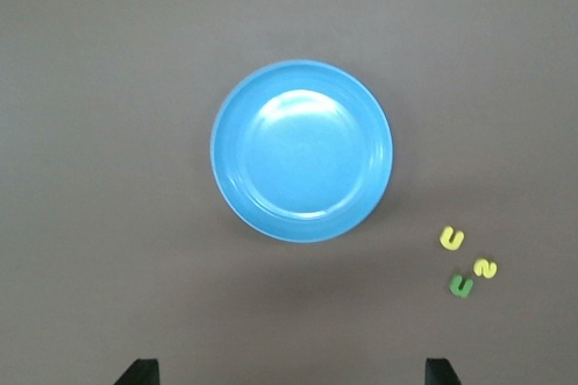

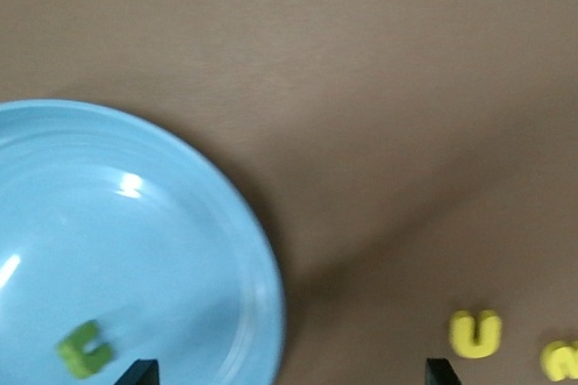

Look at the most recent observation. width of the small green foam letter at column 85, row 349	0.8 in
